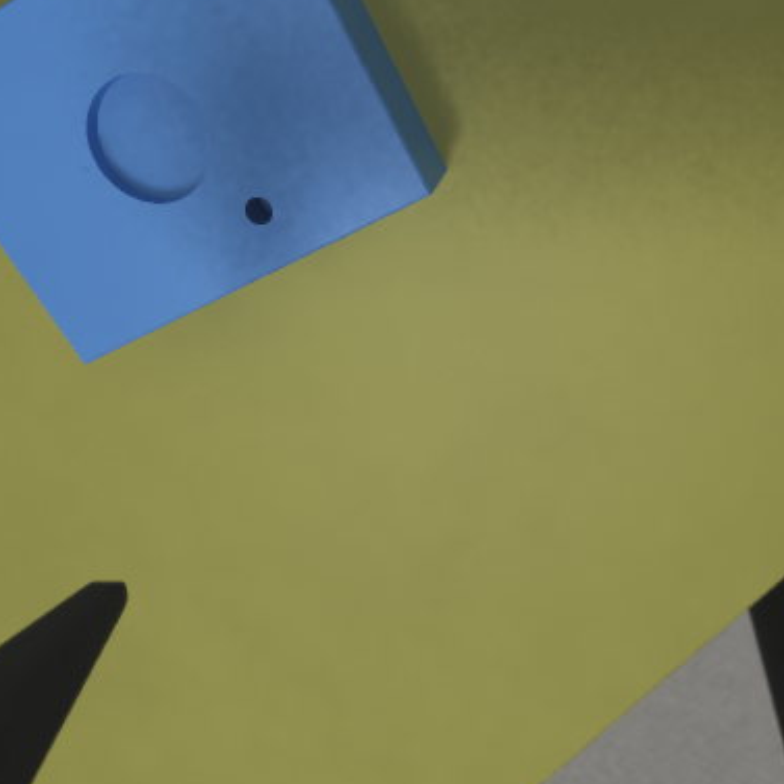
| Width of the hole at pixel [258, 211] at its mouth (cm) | 0.5 |
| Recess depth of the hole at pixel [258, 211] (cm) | 1.0 |
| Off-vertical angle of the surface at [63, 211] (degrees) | 90 |
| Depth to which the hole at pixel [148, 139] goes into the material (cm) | 0.4 |
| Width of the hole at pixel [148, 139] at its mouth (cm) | 2.4 |
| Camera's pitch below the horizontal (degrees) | 63 |
